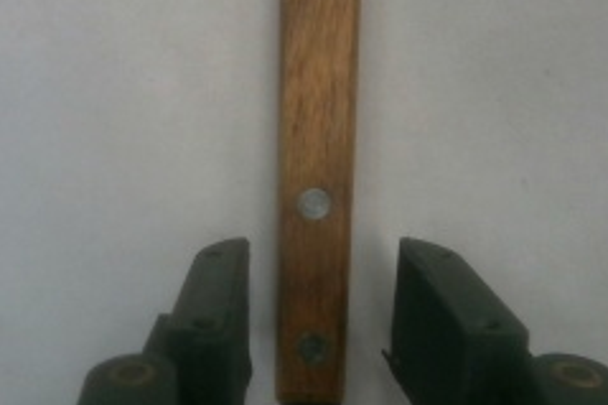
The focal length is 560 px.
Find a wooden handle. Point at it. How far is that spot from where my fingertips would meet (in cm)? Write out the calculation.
Where the fingertips would meet: pixel (317, 277), depth ≈ 11.2 cm
Wooden handle: pixel (314, 8), depth ≈ 10.4 cm
Ahead = object depth - fingertip depth = 10.4 - 11.2 = -0.8 cm
Right of the fingertips ≈ -0.1 cm
Down from the fingertips ≈ -5.1 cm
Total distance = √(ahead² + right² + down²) = √((-0.8)² + (-0.1)² + (-5.1)²) = 5.2 cm
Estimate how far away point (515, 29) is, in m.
0.116
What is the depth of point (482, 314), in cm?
7.2
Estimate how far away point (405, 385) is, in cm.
8.9
